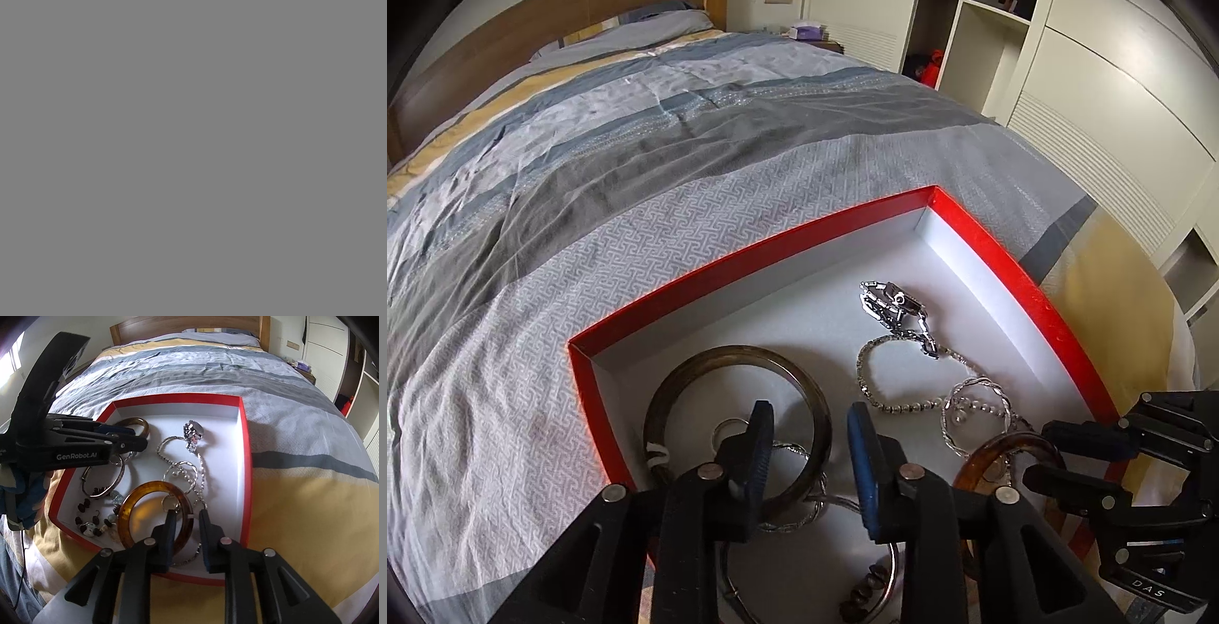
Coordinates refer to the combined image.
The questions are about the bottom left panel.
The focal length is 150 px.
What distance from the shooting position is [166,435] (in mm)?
189

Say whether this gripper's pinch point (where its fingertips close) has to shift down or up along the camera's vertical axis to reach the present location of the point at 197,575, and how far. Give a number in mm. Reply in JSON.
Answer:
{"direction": "down", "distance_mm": 49}

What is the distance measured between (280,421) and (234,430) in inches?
3.44

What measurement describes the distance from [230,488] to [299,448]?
4.63 inches

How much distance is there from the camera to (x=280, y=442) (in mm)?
159

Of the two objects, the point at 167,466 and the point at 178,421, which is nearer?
the point at 167,466

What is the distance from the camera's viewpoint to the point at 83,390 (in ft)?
1.378

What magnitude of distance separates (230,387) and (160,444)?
0.200 metres

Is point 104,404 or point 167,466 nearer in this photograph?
point 167,466

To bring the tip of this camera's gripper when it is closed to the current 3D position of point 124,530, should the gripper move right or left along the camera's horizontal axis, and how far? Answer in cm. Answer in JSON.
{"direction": "left", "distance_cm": 6.1}

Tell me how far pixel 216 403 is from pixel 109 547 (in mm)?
216

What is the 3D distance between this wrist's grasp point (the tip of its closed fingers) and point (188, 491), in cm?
2.5

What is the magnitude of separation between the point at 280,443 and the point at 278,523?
0.350 ft

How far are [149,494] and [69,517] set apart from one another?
0.116 metres

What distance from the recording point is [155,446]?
0.595ft

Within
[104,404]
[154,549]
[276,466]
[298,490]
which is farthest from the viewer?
[104,404]

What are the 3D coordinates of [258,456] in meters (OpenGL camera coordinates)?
(0.081, 0.023, -0.153)

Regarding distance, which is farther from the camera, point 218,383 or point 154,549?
point 218,383

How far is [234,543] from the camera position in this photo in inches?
2.98

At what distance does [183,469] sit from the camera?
0.159 metres

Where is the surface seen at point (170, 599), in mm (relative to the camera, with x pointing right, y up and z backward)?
(-14, -105, -89)

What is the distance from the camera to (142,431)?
0.603ft

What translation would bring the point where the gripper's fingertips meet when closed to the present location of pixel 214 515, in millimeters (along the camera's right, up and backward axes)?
(23, 0, 0)

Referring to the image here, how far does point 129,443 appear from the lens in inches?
5.77

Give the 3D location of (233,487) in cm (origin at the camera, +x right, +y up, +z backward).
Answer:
(4.7, -1.2, -14.1)

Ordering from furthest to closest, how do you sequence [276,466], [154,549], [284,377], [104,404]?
1. [284,377]
2. [104,404]
3. [276,466]
4. [154,549]

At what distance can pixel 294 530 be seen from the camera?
101 mm
